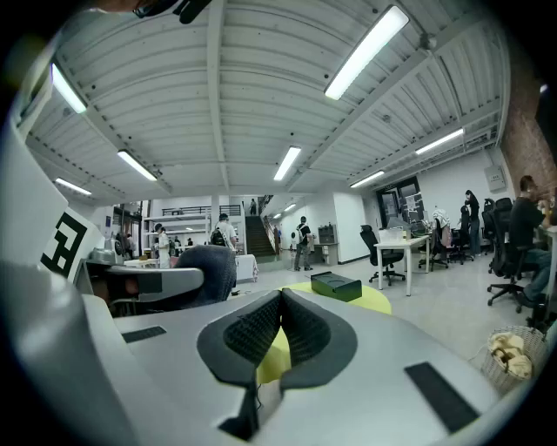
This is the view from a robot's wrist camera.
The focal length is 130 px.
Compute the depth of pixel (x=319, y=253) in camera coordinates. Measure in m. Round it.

4.7 metres

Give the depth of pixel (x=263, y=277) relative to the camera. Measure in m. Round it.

3.6 metres

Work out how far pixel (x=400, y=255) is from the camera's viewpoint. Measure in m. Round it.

1.9 metres

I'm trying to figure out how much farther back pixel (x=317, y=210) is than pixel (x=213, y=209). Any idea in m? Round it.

1.2 metres

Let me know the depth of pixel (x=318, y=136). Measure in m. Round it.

2.3 metres

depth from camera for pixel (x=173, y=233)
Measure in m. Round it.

3.3 metres

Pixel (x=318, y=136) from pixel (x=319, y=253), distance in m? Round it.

3.8 metres

